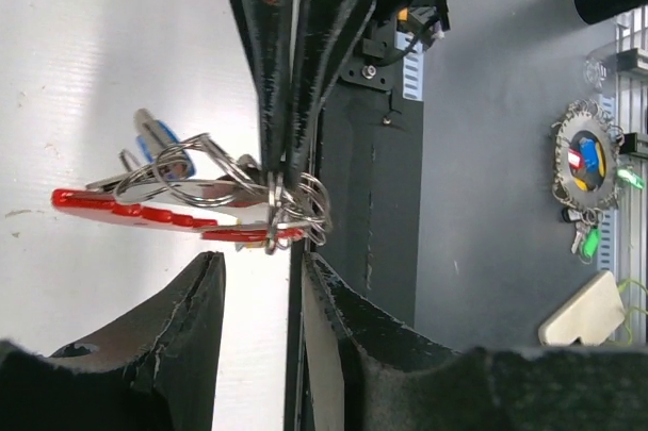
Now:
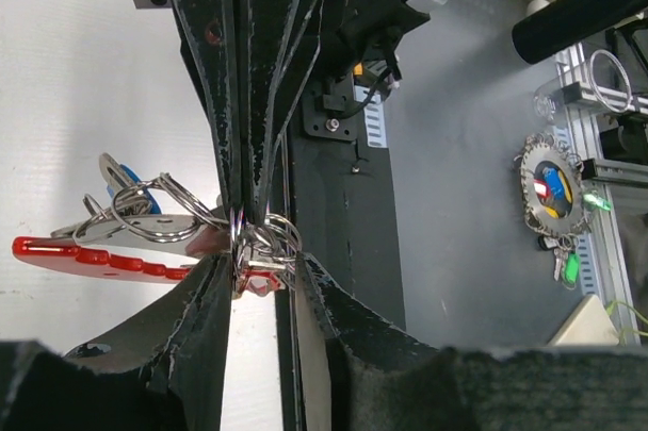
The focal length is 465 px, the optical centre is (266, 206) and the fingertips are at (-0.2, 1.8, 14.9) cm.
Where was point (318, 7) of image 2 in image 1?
out of view
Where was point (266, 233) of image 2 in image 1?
[299, 195]
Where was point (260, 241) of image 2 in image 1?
[291, 203]
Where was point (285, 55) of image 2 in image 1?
[341, 20]
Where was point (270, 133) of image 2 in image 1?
[315, 101]
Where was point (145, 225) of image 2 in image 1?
[185, 188]
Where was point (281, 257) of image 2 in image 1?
[309, 217]
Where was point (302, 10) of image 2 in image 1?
out of view
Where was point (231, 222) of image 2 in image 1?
[269, 189]
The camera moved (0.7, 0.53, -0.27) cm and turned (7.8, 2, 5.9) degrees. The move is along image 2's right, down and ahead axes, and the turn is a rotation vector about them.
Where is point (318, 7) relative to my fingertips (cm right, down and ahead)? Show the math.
In image 1: out of view, so can't triangulate
Estimated depth ≈ 15.5 cm
Right of the camera = (x - centre x) × depth / focal length = (318 - 266) × 15.5 / 465 = 1.7 cm
Down from the camera = (y - centre y) × depth / focal length = (7 - 206) × 15.5 / 465 = -6.6 cm
Offset = (right, down, depth) - fingertips = (1.7, -6.6, 15.5) - (-0.2, 1.8, 14.9) = (1.9, -8.4, 0.6) cm
Between the fingers? no
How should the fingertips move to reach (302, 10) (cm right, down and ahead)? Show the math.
In image 1: out of view, so can't triangulate
Estimated depth ≈ 14.1 cm
Right of the camera = (x - centre x) × depth / focal length = (302 - 266) × 14.1 / 465 = 1.1 cm
Down from the camera = (y - centre y) × depth / focal length = (10 - 206) × 14.1 / 465 = -5.9 cm
Offset = (right, down, depth) - fingertips = (1.1, -5.9, 14.1) - (-0.2, 1.8, 14.9) = (1.3, -7.7, -0.8) cm
Between the fingers? no
